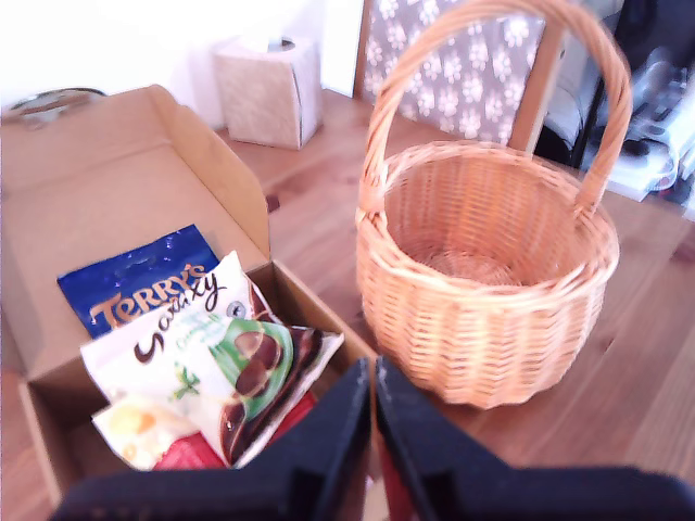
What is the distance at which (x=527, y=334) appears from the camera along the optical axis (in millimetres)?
309

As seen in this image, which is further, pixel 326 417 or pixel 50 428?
pixel 50 428

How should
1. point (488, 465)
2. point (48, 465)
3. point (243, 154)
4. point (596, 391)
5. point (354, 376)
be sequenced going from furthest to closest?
point (243, 154) → point (596, 391) → point (48, 465) → point (354, 376) → point (488, 465)

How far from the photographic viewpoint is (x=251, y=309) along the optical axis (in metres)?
0.360

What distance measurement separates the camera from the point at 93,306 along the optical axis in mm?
346

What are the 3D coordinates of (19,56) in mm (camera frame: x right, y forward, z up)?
(-352, 514, 220)

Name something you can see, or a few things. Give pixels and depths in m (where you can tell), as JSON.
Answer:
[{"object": "blue bag", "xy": [137, 283], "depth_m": 0.359}, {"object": "bags", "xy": [211, 358]}]

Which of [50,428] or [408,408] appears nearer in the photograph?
[408,408]

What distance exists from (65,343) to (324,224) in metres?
0.289

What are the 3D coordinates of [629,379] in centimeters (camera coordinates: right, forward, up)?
(22.0, 39.6, -9.0)

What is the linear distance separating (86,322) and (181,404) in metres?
0.092

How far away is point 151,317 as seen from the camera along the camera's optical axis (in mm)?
345

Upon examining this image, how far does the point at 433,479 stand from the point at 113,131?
49.9cm

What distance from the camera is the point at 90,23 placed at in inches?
21.66

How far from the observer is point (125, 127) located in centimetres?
48.0

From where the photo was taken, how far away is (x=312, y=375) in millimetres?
324

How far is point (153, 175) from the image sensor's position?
463mm

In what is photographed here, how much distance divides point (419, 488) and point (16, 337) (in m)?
0.362
